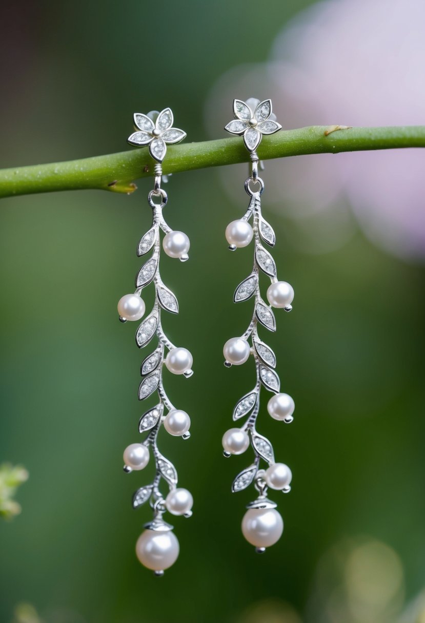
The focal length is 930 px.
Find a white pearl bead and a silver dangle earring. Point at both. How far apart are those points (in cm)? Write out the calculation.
White pearl bead: pixel (157, 549), depth ≈ 13.5 cm
Silver dangle earring: pixel (151, 366), depth ≈ 13.5 cm
Offset in the image plane ≈ 2.7 cm
Depth offset = 13.5 - 13.5 = 0.0 cm
Straight-line distance = sqrt(offset in the image plane^2 + depth offset^2) = sqrt(2.7^2 + 0.0^2) = 2.7 cm
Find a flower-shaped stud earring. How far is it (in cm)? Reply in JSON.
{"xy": [156, 132], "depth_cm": 12.8}
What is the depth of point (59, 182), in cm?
12.3
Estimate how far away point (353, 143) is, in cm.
12.0
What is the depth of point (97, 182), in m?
0.12
